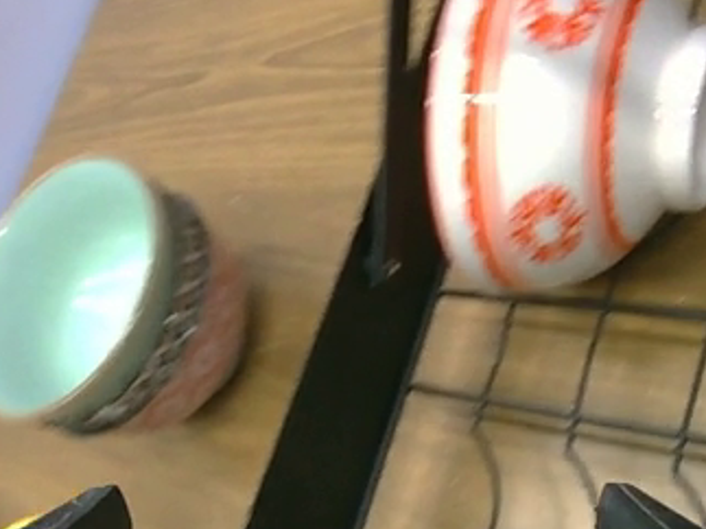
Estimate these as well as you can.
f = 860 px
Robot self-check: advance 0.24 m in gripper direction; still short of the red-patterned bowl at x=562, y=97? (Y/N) N
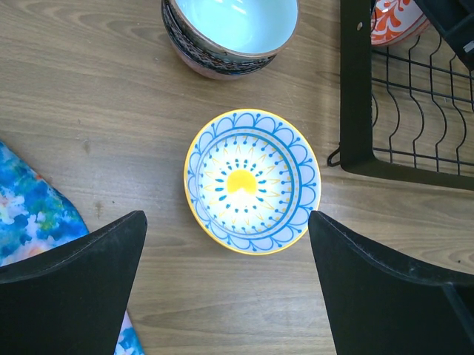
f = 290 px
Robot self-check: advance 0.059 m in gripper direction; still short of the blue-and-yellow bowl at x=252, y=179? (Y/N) Y
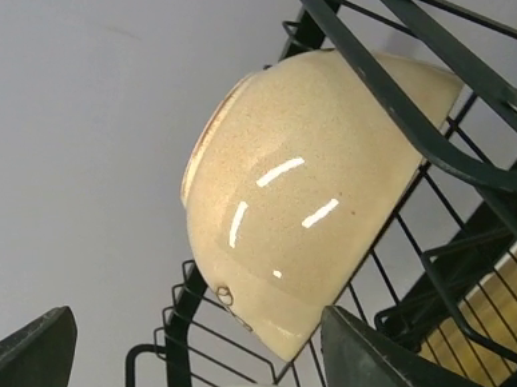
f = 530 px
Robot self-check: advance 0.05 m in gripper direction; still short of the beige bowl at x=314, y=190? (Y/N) N
